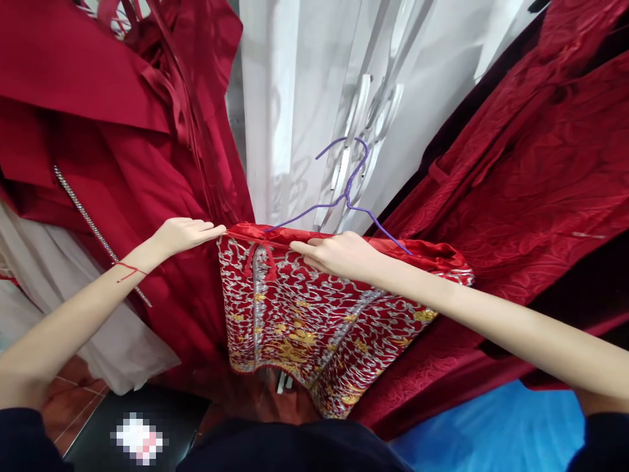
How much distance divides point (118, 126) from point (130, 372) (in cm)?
93.3

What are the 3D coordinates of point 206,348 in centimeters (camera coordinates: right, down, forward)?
(-42.7, 59.5, 74.0)

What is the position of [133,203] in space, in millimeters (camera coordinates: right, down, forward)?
(-343, -82, 329)

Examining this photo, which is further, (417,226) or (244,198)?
(244,198)

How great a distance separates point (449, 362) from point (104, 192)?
0.72m

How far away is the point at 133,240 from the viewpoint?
364mm

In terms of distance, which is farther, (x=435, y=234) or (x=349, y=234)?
(x=435, y=234)

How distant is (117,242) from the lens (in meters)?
0.35

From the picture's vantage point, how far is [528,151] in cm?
30.4

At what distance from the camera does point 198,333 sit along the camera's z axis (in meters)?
0.67

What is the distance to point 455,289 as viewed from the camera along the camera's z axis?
0.26 meters

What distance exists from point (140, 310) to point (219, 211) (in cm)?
48.9

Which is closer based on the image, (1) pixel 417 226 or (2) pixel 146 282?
(1) pixel 417 226

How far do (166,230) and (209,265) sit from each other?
11.56 inches

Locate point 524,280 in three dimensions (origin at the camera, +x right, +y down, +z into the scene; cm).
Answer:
(25.0, 7.3, 32.2)

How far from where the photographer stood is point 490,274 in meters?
0.34

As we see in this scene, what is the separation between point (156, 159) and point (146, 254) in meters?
0.21

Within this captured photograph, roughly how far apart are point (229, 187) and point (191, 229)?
23.2 cm

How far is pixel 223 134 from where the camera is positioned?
413mm

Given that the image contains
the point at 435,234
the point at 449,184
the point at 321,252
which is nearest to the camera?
the point at 321,252

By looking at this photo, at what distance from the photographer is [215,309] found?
67.2 cm

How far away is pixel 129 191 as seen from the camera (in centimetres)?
31.2

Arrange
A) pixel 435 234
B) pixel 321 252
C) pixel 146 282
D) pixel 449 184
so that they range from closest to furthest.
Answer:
pixel 321 252 → pixel 449 184 → pixel 435 234 → pixel 146 282
